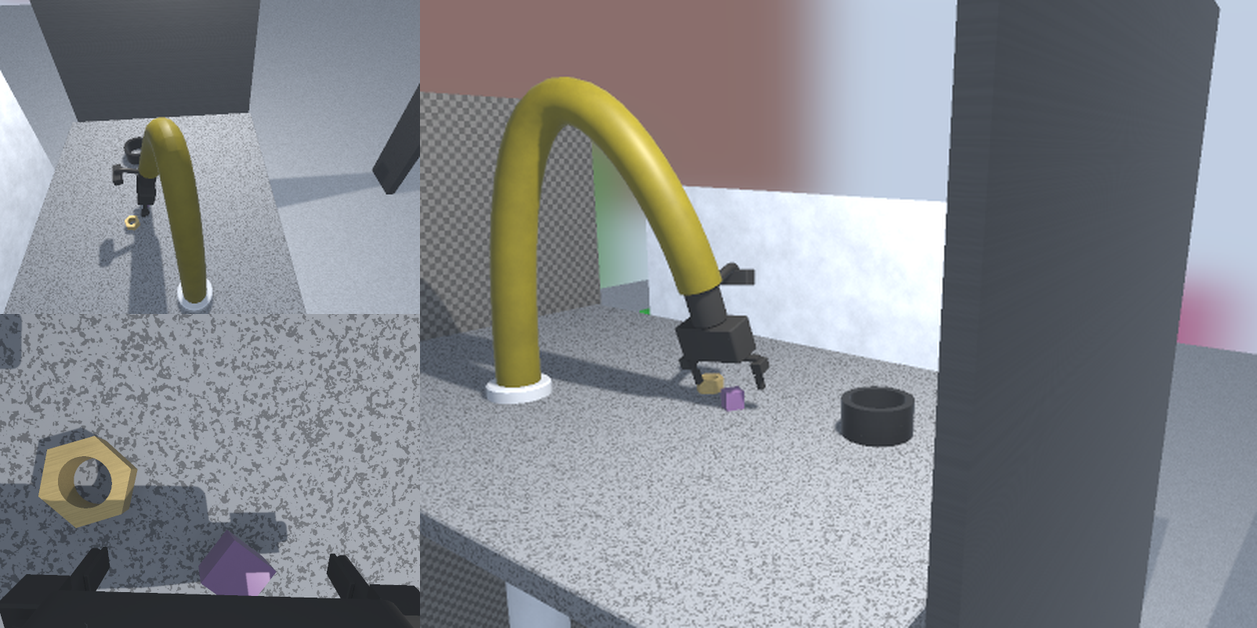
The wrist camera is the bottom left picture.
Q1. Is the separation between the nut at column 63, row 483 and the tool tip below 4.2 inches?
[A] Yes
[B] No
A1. A

